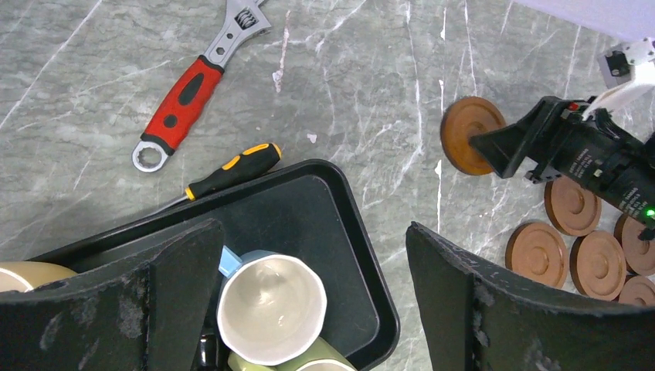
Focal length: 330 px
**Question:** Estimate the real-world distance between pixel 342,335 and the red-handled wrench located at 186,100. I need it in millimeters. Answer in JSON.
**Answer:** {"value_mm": 308}

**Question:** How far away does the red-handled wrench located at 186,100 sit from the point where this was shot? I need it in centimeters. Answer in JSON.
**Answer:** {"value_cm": 33.9}

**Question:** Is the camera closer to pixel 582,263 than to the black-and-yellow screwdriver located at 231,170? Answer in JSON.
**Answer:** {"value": false}

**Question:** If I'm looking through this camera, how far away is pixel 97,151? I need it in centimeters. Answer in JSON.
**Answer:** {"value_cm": 32.4}

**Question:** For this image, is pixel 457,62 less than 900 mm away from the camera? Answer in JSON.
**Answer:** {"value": true}

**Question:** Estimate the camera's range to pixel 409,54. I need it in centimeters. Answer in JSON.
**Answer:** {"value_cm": 44.9}

